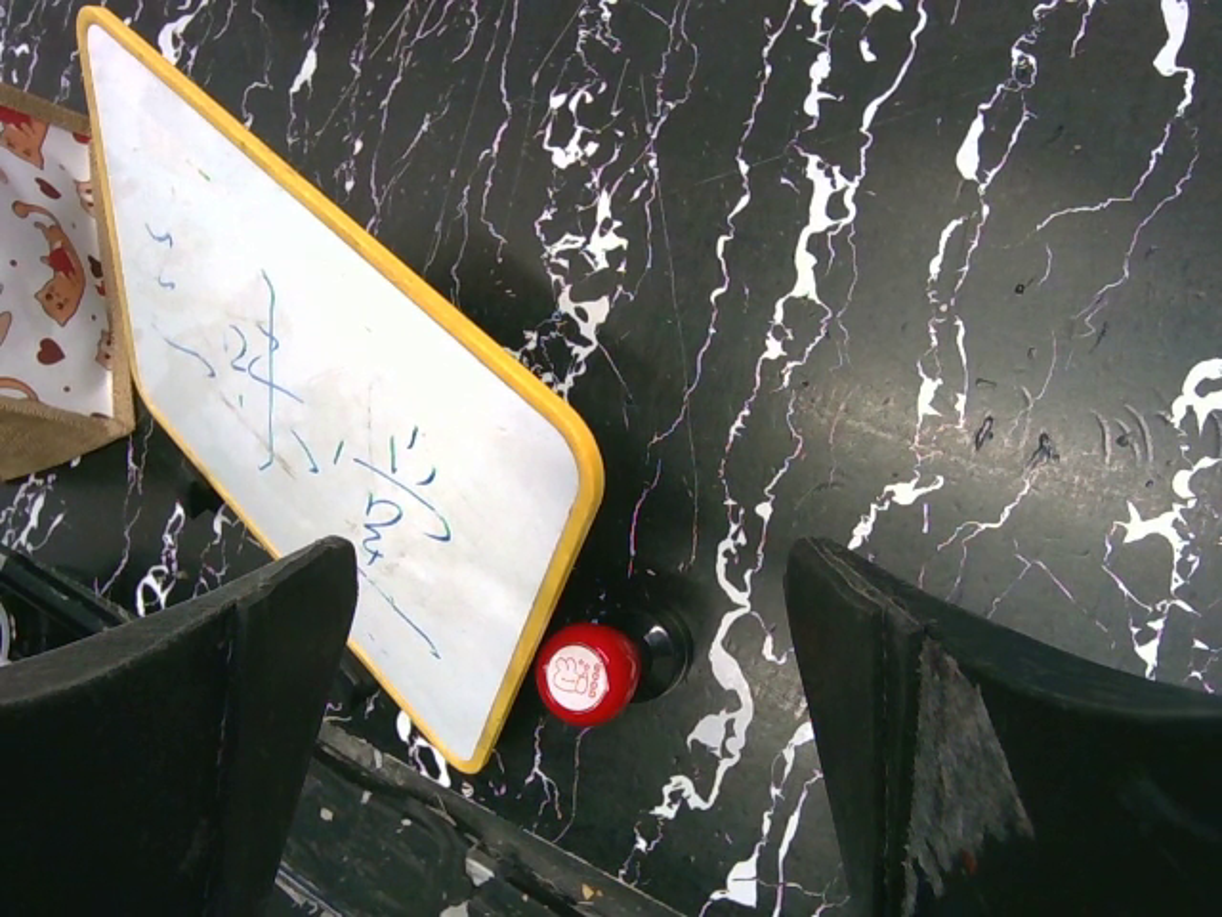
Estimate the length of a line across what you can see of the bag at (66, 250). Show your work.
Physical size ~ 20.9 cm
Endpoints: (66, 111), (66, 459)
Size in the image = 459 - 111 = 348 px
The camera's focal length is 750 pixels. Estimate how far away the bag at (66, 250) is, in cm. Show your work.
Distance = focal length * physical size / size in the image = 750 * 20.9 / 348 = 45.0 cm
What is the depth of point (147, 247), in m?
0.340
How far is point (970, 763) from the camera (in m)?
0.082
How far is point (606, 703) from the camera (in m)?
0.260
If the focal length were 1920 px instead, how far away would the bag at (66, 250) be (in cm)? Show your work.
Distance = focal length * physical size / size in the image = 1920 * 20.9 / 348 = 115.3 cm
